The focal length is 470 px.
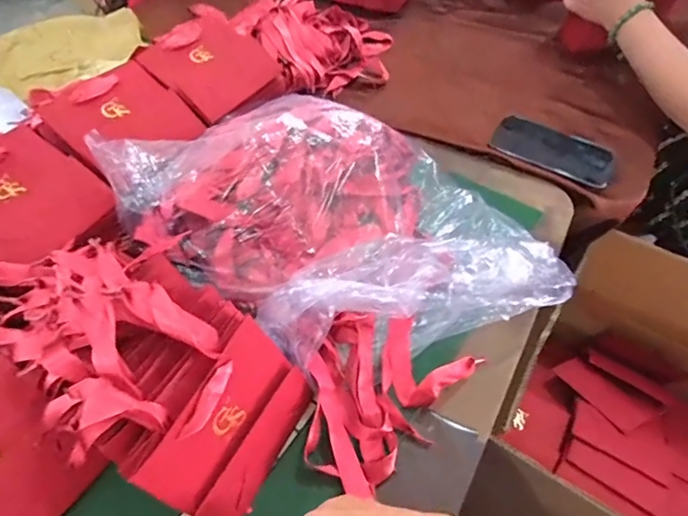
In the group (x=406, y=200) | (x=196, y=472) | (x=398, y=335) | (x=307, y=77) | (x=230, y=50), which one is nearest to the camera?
(x=196, y=472)

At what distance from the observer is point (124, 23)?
0.84m

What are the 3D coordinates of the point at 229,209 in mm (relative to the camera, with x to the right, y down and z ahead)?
(-126, -53, 522)

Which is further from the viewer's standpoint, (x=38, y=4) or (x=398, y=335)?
(x=38, y=4)

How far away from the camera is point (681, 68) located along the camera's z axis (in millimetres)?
645

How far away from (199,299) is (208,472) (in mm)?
139

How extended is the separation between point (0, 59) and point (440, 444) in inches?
35.51

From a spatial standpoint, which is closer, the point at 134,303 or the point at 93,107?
the point at 134,303

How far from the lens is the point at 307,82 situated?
0.73 m

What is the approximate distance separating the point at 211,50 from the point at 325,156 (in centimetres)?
25.8

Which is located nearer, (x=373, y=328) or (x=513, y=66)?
(x=373, y=328)

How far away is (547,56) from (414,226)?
0.46 metres

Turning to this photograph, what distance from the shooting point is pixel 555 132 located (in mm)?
660

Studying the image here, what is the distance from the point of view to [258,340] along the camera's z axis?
39.9 cm

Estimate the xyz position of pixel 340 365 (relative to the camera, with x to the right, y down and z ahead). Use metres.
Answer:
(-0.003, 0.107, 0.469)

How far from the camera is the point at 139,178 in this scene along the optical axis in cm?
49.4

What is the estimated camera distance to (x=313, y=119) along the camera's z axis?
529mm

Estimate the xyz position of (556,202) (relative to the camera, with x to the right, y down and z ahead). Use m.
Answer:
(0.275, -0.072, 0.612)

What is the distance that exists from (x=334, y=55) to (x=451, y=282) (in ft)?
1.63

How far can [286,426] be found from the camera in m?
0.42

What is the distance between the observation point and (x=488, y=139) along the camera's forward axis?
674 mm

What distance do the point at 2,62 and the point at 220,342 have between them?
73.7 cm

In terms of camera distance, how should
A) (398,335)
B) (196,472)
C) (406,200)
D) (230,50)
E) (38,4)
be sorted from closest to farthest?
(196,472) → (398,335) → (406,200) → (230,50) → (38,4)
